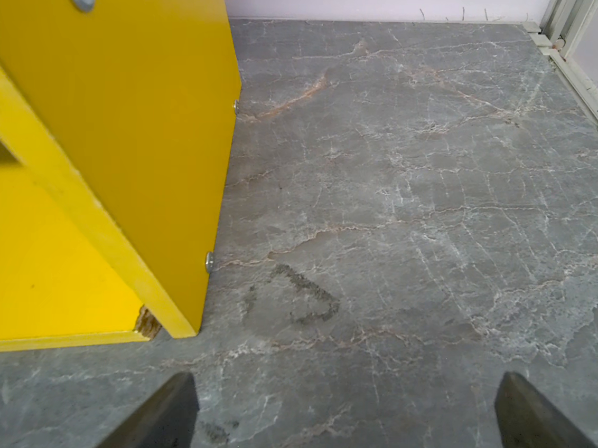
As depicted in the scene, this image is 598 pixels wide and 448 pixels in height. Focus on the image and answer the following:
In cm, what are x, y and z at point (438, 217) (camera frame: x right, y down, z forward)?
(8.8, -0.4, 21.5)

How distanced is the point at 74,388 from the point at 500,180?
0.26 meters

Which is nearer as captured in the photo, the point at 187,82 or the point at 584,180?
the point at 187,82

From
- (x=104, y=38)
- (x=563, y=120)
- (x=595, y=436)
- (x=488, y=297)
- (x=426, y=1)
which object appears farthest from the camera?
(x=426, y=1)

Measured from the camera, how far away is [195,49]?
0.19 meters

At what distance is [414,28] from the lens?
34.9 cm

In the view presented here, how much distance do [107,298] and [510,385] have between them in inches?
7.03

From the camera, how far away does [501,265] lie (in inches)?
7.62

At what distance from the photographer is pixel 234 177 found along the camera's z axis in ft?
0.81

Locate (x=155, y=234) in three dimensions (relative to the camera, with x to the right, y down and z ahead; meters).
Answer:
(-0.053, 0.003, 0.144)

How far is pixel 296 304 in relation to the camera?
0.19 metres

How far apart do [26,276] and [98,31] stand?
0.15m

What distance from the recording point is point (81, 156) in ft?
0.33

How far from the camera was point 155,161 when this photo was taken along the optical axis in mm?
144

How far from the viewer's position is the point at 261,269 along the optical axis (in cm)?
20.6

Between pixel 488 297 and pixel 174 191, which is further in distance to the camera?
pixel 488 297

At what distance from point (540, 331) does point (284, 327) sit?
129mm

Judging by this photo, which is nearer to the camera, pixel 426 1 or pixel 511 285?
pixel 511 285

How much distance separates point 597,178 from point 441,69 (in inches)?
6.00

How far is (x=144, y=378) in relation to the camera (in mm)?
181

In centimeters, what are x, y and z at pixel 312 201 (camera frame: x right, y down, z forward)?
(1.0, -1.4, 22.9)

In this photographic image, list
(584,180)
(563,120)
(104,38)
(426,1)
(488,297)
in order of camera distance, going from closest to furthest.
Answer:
(104,38) < (488,297) < (584,180) < (563,120) < (426,1)
